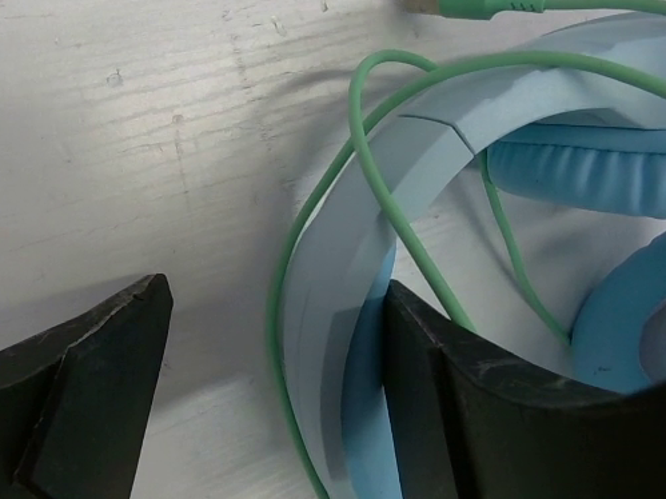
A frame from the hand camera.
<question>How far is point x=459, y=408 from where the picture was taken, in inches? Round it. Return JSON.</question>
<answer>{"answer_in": 3}</answer>
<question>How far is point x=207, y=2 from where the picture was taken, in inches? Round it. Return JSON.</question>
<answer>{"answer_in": 6}</answer>
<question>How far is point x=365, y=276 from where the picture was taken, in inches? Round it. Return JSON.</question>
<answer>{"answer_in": 5}</answer>
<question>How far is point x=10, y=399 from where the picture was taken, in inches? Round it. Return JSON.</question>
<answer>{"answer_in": 3}</answer>
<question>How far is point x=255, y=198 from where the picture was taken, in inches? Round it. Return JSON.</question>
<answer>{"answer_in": 6}</answer>
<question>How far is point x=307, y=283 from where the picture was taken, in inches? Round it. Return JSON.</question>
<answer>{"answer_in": 5}</answer>
